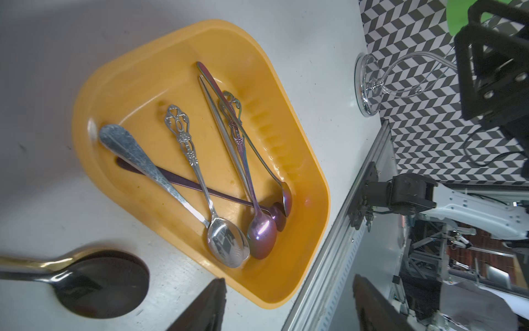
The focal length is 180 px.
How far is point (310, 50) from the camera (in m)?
0.353
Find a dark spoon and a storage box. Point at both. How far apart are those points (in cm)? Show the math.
Dark spoon: pixel (102, 284), depth ≈ 14.1 cm
Storage box: pixel (94, 95), depth ≈ 10.5 cm
Offset across the image ≈ 12.3 cm
Depth offset = 14.1 - 10.5 = 3.6 cm
Distance = √(offset across the image² + depth offset²) = √(12.3² + 3.6²) = 12.8 cm
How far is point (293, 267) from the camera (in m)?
0.237
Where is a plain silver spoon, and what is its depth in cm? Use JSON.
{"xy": [160, 178], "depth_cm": 17.0}
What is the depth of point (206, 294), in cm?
7.6
